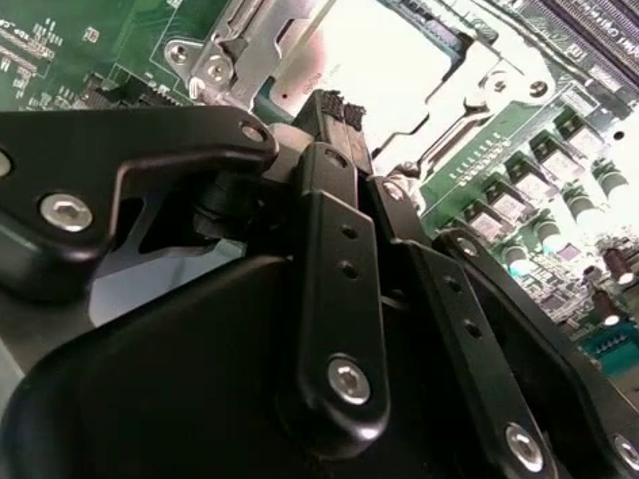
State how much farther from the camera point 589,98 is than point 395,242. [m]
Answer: 0.053
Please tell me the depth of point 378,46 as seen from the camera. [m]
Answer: 0.153
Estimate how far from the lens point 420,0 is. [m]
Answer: 0.149
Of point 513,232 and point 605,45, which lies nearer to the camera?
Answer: point 605,45
